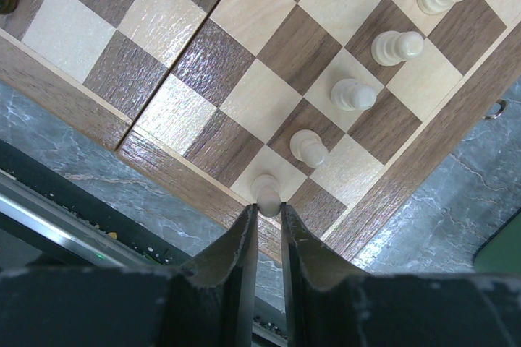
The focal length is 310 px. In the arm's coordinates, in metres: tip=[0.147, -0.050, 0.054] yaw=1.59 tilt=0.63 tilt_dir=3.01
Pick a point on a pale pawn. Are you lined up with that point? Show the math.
Pale pawn: pixel (396, 47)
Spot straight below the gripper: (268, 212)
Offset right in the picture ≈ 0.055 m
Offset up in the picture ≈ 0.075 m
Picture right, in the arm's axes = (cos(yaw), sin(yaw)) = (cos(1.59), sin(1.59)) = (-0.019, 1.000)
Picture up, in the arm's axes = (-sin(yaw), cos(yaw)) = (-1.000, -0.019)
Move = offset right * picture right + offset up * picture up = 0.055 * (-0.019, 1.000) + 0.075 * (-1.000, -0.019) = (-0.076, 0.054) m
Goal = tip + move = (0.147, -0.050) + (-0.076, 0.054) = (0.071, 0.004) m
Distance to move = sqrt((-0.076)^2 + 0.054^2) = 0.093 m
Lined up (within 0.02 m)? 0.093 >= 0.02, so no
